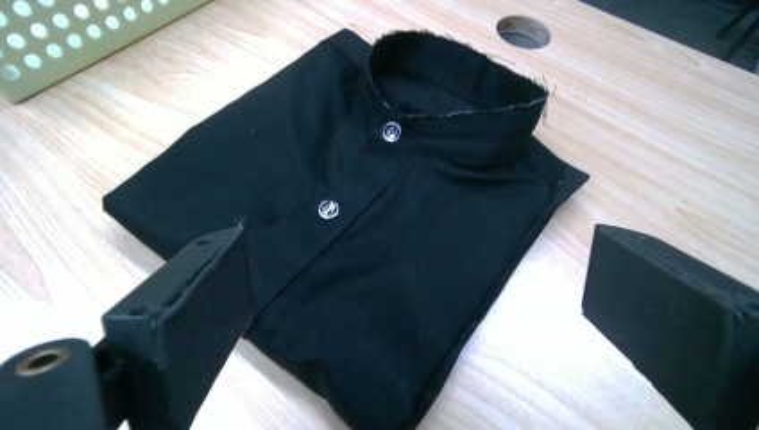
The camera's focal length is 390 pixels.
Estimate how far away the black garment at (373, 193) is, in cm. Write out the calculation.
Real size ≈ 19.5 cm
Edge pixels: (256, 87), (491, 300)
Size in pixels = sqrt((491 - 256)^2 + (300 - 87)^2) = 317 px
Distance = focal length * real size / size in pixels = 390 * 19.5 / 317 = 24.0 cm
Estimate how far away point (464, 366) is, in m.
0.202
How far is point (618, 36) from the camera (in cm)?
35.9
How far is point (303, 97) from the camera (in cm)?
25.3
